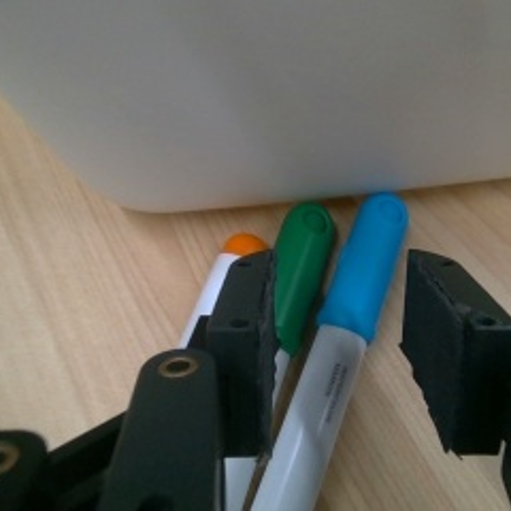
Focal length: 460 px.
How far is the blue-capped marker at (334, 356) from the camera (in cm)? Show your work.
Actual span: about 1.4 cm
Endpoints: (310, 348), (361, 365)
Span in the image = sqrt((361 - 310)^2 + (365 - 348)^2) = 54 px
Depth = focal length * actual span / span in the image = 460 * 1.4 / 54 = 11.9 cm
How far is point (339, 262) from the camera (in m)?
0.14
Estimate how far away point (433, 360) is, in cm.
8.4
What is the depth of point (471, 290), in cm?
8.1
